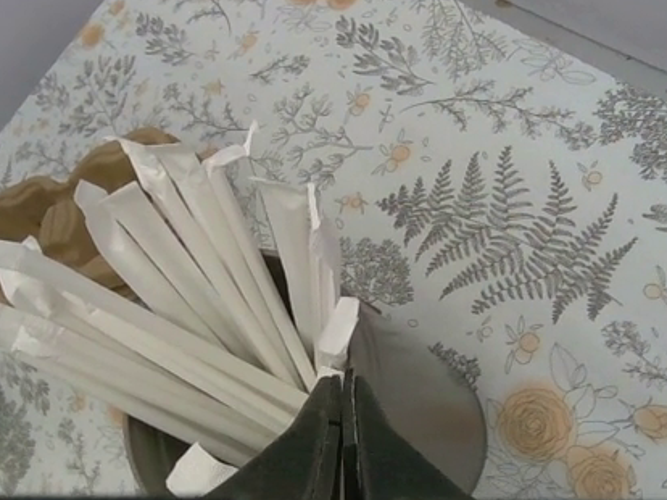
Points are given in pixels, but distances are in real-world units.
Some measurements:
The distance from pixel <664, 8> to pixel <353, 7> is 23.0 centimeters.
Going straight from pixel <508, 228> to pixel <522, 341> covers 6.8 centimeters.
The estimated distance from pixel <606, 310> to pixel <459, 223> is 10.1 centimeters.
